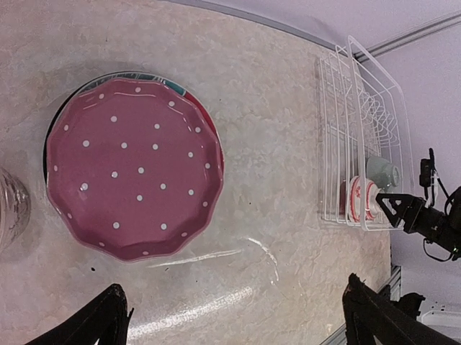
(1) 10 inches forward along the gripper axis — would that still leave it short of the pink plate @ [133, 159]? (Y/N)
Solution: N.
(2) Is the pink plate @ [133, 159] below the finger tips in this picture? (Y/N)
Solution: N.
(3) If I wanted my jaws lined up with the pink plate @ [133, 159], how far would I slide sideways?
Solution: I'd say 10.3 centimetres to the left.
